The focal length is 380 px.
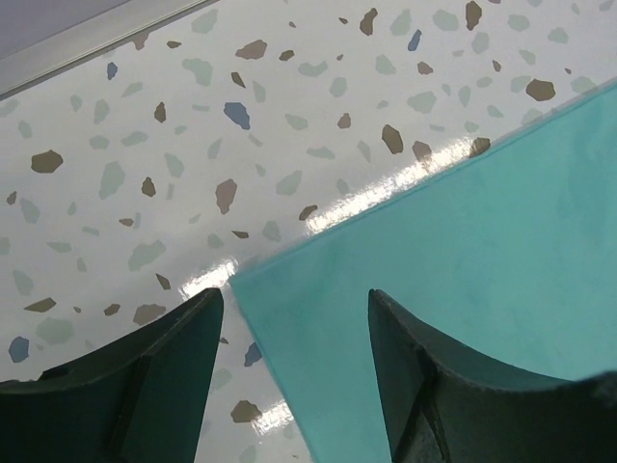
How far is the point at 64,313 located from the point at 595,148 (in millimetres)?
373

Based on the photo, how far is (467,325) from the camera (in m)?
0.25

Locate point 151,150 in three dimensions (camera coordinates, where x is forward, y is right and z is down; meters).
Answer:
(0.239, -0.104, -0.054)

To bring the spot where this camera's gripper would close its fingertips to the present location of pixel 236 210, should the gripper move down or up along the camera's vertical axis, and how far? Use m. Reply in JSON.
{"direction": "up", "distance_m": 0.040}

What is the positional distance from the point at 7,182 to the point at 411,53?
10.80 inches

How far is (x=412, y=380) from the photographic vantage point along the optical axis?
0.283ft

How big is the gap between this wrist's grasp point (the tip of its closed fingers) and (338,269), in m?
0.10

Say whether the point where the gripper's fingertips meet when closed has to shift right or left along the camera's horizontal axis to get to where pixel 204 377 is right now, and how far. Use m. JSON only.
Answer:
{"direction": "left", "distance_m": 0.028}

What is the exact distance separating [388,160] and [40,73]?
0.766ft

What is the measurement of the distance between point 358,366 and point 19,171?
24.8 cm

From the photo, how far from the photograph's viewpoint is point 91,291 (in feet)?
0.77

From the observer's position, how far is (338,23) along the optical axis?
25.1cm

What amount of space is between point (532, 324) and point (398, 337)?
0.20 metres

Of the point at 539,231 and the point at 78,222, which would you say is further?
the point at 539,231

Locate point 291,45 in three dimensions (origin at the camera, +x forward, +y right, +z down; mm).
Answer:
(248, -15, -125)

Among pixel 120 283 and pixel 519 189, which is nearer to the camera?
pixel 120 283

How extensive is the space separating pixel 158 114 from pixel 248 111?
57 millimetres

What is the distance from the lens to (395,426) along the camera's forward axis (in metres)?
0.10

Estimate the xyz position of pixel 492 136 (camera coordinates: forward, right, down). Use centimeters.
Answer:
(25.7, 12.2, -6.7)

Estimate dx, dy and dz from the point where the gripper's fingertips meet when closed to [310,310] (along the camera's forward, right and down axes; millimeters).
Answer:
(96, 6, 25)

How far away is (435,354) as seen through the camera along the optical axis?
3.29 inches

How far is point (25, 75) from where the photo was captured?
240 mm

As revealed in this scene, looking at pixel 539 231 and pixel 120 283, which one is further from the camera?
pixel 539 231

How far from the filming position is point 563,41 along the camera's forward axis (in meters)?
0.26

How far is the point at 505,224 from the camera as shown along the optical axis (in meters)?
0.26
